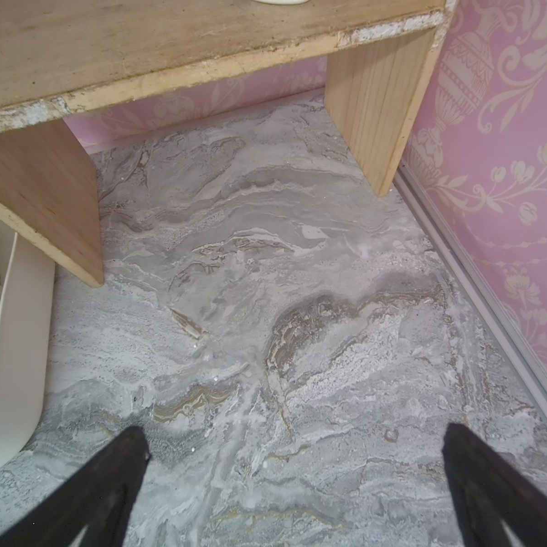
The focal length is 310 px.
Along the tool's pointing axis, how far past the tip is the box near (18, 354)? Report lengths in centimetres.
15.8

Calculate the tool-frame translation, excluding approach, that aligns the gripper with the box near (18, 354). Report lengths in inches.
10.1 to the left / 4.2 down

